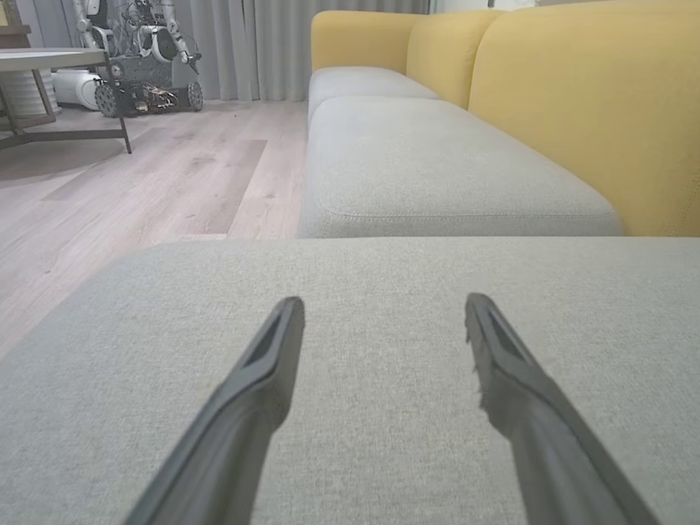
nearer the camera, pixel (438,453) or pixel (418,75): pixel (438,453)
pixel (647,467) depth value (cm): 21.4
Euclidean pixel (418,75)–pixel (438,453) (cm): 244.1
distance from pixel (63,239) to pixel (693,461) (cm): 151.6
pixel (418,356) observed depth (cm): 29.3
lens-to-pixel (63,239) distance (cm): 128.1
